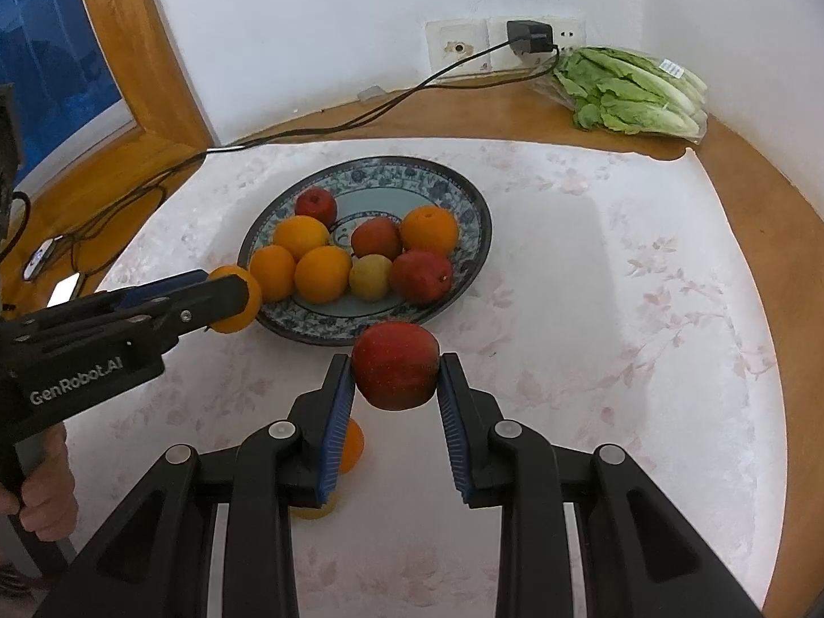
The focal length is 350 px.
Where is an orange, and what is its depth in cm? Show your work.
Position in the image: (429, 227)
Opposite edges: (400, 224), (458, 234)
Span in pixels = √((458 − 400)² + (234 − 224)²) = 59 px
Physical span ≈ 3.5 cm
Distance from the camera = focal length × physical span ÷ span in pixels = 350 × 3.5 ÷ 59 = 20.8 cm
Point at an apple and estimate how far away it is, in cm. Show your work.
Position in the image: (395, 354)
Opposite edges: (395, 321), (395, 410)
Span in pixels = 410 − 321 = 89 px
Physical span ≈ 3.0 cm
Distance from the camera = focal length × physical span ÷ span in pixels = 350 × 3.0 ÷ 89 = 11.8 cm
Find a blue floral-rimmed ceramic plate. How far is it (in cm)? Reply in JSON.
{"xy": [375, 185], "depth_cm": 27.8}
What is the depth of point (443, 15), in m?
0.378
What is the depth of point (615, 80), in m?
0.292
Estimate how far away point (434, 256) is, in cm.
18.8
